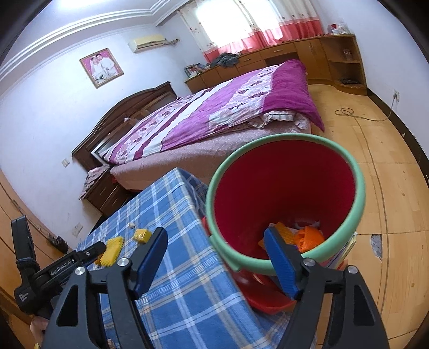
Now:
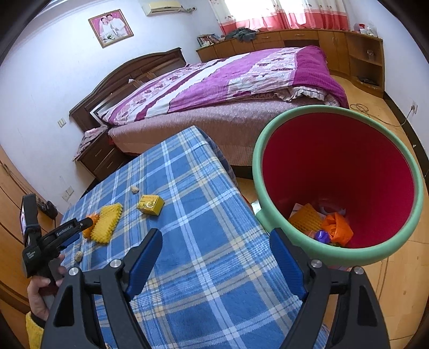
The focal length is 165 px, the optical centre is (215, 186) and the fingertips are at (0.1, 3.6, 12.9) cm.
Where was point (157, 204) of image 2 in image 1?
[146, 235]
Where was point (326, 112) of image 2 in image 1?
[284, 140]
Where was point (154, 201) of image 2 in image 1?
[144, 233]
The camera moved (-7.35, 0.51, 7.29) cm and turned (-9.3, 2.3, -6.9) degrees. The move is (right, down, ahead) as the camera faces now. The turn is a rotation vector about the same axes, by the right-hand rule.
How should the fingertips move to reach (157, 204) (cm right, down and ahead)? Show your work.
Same point in image 1: (146, 235)
Lens distortion: too large to triangulate
Estimated depth ≈ 23.4 cm
Right of the camera ≈ -8.6 cm
Down from the camera ≈ 2.6 cm
From the fingertips = (right, down, depth) - fingertips = (-8.6, 2.6, 23.4) - (0.1, 3.6, 12.9) = (-8.7, -1.0, 10.5) cm
Between the fingers? no
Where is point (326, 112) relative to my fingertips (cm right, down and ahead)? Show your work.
Same point in image 1: (284, 140)
Lens distortion: too large to triangulate
Estimated depth ≈ 21.0 cm
Right of the camera ≈ 18.7 cm
Down from the camera ≈ -12.4 cm
From the fingertips = (right, down, depth) - fingertips = (18.7, -12.4, 21.0) - (0.1, 3.6, 12.9) = (18.6, -16.0, 8.1) cm
Between the fingers? no
